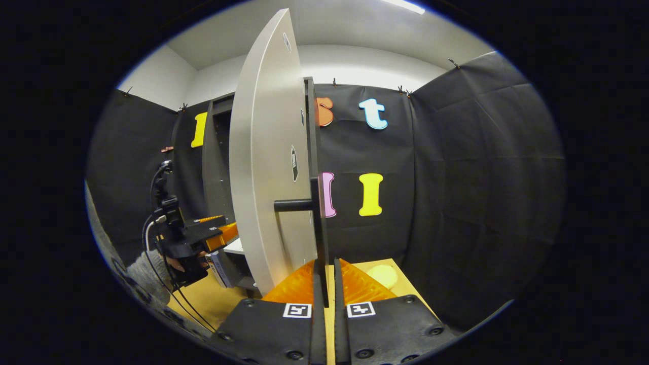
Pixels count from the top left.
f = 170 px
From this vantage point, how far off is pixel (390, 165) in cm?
It's about 99.1 cm away.
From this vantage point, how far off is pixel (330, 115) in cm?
It's about 94.3 cm away.
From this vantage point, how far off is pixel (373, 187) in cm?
It's about 98.9 cm away.
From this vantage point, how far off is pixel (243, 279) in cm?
It's about 50.8 cm away.
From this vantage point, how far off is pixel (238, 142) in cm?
It's about 7.7 cm away.
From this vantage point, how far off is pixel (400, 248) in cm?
It's about 102.7 cm away.
